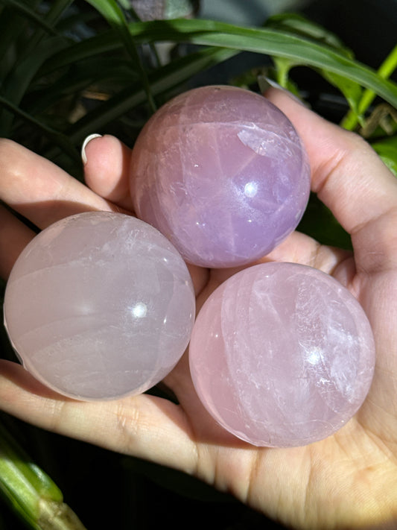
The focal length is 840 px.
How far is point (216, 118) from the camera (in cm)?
24.5
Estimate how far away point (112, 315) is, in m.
0.23
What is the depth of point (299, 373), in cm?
22.9
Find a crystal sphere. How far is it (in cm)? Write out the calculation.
Pixel: (100, 305)
Endpoints: (6, 325), (192, 286)
Size in pixels = sqrt((192 - 6)^2 + (325 - 286)^2) = 190 px
True size ≈ 5.2 cm
Depth = focal length * true size / size in pixels = 840 * 5.2 / 190 = 23.0 cm
